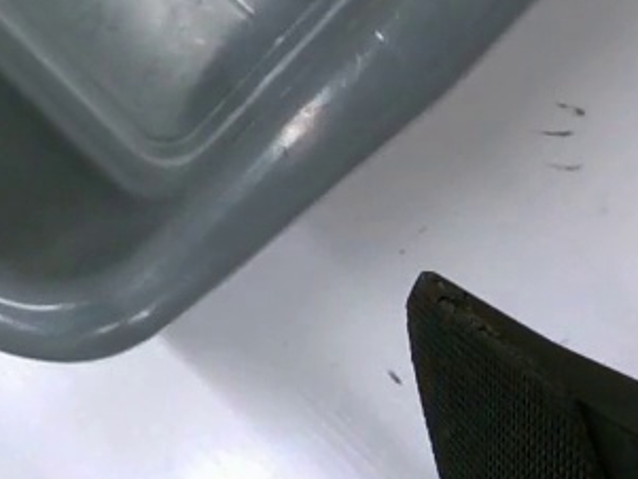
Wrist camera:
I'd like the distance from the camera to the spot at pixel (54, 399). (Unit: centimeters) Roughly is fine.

I'd say 36 centimeters.

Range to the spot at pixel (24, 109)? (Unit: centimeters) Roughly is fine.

Estimated at 32 centimeters.

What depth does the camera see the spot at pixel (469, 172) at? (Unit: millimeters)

349 millimeters.

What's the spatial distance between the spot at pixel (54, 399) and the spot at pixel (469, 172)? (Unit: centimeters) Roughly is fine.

Close to 20 centimeters.

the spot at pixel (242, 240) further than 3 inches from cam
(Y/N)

Y

